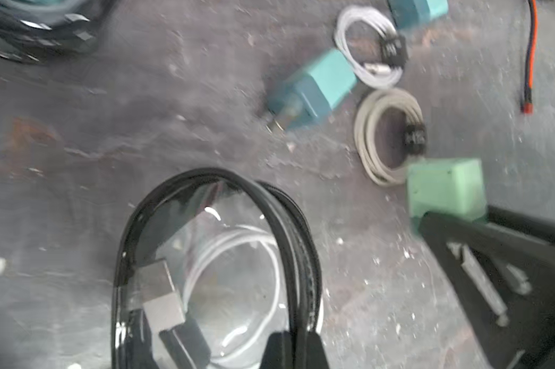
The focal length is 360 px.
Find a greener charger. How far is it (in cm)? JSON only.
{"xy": [315, 89], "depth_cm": 21.4}
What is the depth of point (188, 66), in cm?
21.7
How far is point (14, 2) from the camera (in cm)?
15.4
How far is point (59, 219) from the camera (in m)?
0.177
